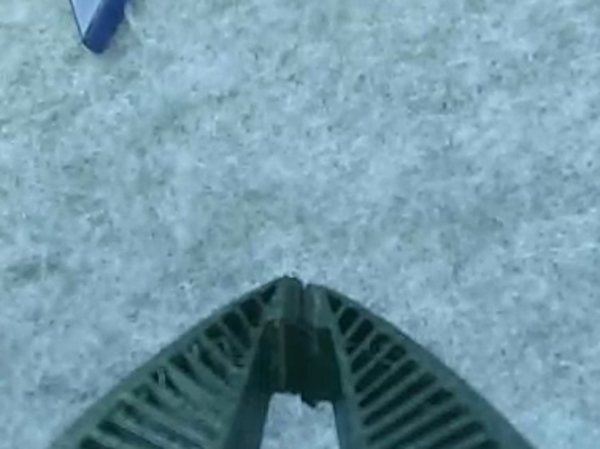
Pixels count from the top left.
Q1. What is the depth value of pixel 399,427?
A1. From the look of it, pixel 399,427 is 3.7 in from the camera.

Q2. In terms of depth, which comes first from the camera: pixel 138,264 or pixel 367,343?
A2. Of pixel 138,264 and pixel 367,343, the lower depth value goes to pixel 367,343.

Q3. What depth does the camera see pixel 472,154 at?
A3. From the look of it, pixel 472,154 is 6.1 in from the camera.

